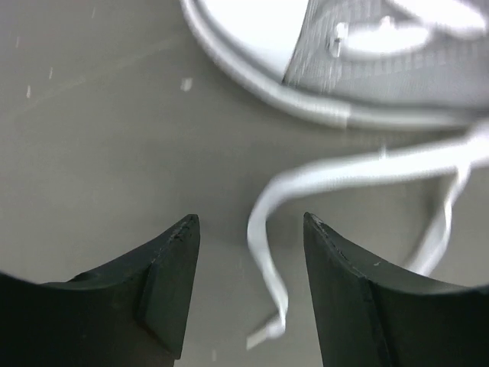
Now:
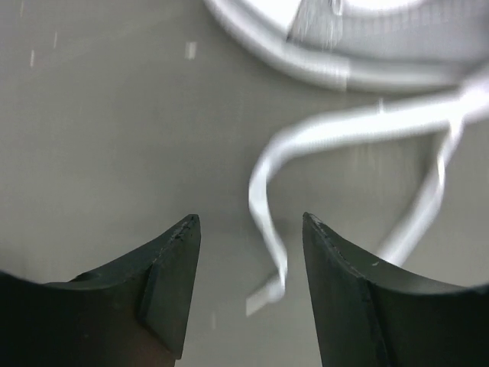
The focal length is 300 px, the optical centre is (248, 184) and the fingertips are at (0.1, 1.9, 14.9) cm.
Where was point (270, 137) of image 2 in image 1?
[271, 178]
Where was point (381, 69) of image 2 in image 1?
[384, 111]
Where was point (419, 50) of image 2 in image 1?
[423, 92]
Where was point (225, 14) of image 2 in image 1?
[219, 55]
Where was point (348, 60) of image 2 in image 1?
[348, 103]
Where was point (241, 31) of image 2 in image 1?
[236, 72]
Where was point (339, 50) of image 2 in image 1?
[338, 92]
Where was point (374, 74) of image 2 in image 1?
[377, 116]
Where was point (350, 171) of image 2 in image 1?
[353, 213]
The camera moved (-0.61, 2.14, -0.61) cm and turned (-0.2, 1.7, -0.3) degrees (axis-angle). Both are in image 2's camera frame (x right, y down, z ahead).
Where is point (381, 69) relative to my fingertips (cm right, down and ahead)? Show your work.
In image 1: (384, 111)
Lens distortion: small
Corrected for the turn = (384, 111) rotated by (0.2, -1.7, 0.3) degrees = (374, 112)
Disparity in y = 112 - 69 = 43 px
Pixels from centre = 112 - 184 = -72 px
Depth = (focal length * move down - pixels from centre * move ahead) / disparity = (300 * 2.14 - (-72) * (-0.61)) / 43 = (642 - 43.92) / 43 = 598.08 / 43 = 13.9 cm
Right of the camera ~ 6.3 cm
Down from the camera ~ -5.4 cm
From the fingertips = (right, down, depth) - fingertips = (6.3, -5.4, 13.9) - (0.1, 1.9, 14.9) = (6.2, -7.3, -1.0) cm
Would the fingertips close on that exact spot? no
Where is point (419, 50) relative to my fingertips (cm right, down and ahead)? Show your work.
In image 1: (423, 92)
Lens distortion: small
Corrected for the turn = (423, 92) rotated by (0.2, -1.7, 0.3) degrees = (412, 93)
Disparity in y = 93 - 50 = 43 px
Pixels from centre = 93 - 184 = -91 px
Depth = (focal length * move down - pixels from centre * move ahead) / disparity = (300 * 2.14 - (-91) * (-0.61)) / 43 = (642 - 55.51) / 43 = 586.49 / 43 = 13.6 cm
Right of the camera ~ 7.9 cm
Down from the camera ~ -6.2 cm
From the fingertips = (right, down, depth) - fingertips = (7.9, -6.2, 13.6) - (0.1, 1.9, 14.9) = (7.8, -8.1, -1.3) cm
Would the fingertips close on that exact spot? no
